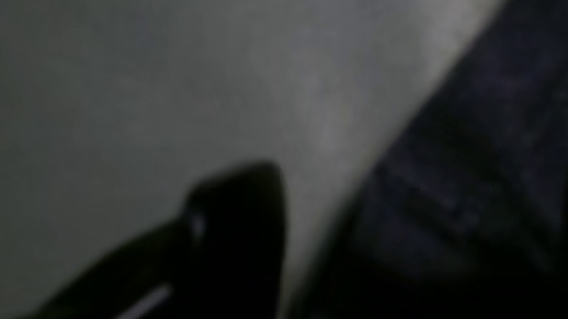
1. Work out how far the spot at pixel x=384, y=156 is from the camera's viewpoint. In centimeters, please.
~13.8 cm
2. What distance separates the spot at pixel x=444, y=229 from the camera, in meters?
~0.132 m
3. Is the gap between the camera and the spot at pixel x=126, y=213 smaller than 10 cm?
No
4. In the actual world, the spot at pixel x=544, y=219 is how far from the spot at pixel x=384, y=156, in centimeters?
~4.0 cm
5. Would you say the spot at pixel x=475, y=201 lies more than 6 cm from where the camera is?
Yes
